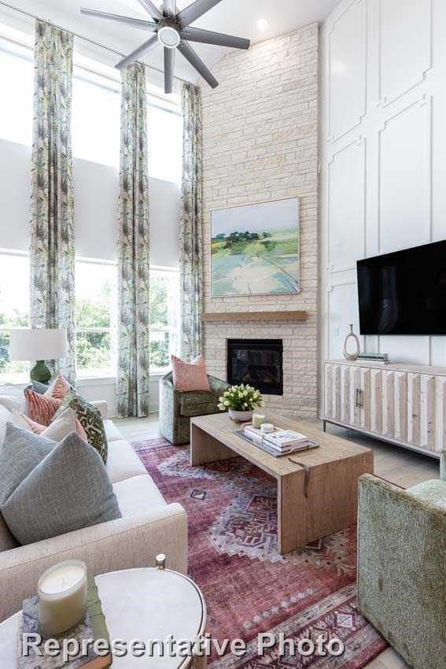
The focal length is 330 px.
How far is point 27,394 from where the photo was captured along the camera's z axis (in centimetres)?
177

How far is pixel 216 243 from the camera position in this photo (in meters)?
5.07

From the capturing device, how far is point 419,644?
1.06 meters

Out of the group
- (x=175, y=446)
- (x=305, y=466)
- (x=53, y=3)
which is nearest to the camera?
(x=305, y=466)

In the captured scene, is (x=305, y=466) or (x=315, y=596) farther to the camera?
(x=305, y=466)

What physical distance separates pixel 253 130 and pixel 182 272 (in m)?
2.32

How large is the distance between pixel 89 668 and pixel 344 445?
5.74ft

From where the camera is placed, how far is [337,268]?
4176mm

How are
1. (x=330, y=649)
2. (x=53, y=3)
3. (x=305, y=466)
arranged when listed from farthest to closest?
1. (x=53, y=3)
2. (x=305, y=466)
3. (x=330, y=649)

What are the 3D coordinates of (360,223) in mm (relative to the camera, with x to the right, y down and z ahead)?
(1612, -1294, 3834)

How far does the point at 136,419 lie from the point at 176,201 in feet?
10.8

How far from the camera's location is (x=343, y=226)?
4074 mm

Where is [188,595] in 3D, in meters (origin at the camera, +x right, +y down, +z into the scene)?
(-0.09, 0.66, 0.83)

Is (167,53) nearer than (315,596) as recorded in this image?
No

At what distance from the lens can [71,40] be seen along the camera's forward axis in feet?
13.3

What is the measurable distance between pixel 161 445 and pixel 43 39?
4.86 m

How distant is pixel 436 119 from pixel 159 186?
3475 millimetres

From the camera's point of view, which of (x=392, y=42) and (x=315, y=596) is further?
(x=392, y=42)

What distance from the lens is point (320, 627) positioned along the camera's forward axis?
1.28 metres

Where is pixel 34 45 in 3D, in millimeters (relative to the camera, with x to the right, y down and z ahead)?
(-2245, -3438, 3895)

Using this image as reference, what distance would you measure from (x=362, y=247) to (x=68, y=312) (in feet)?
11.8

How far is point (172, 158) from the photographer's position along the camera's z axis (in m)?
5.13

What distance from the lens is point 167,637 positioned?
717 mm
